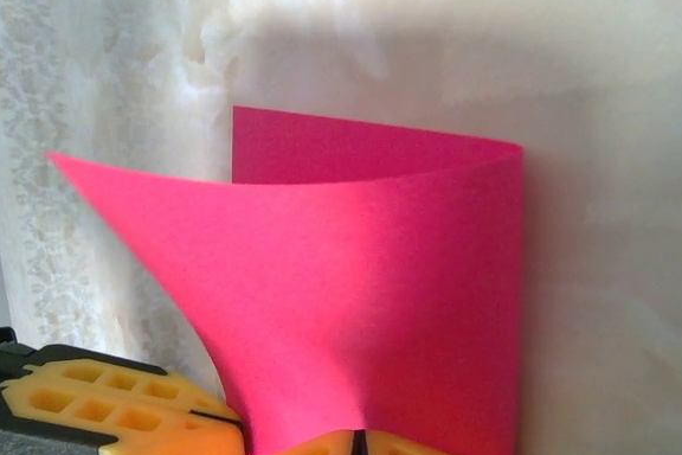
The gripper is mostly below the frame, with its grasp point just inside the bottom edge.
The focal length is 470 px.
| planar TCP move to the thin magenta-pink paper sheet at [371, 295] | 0.00m right, 0.03m up |
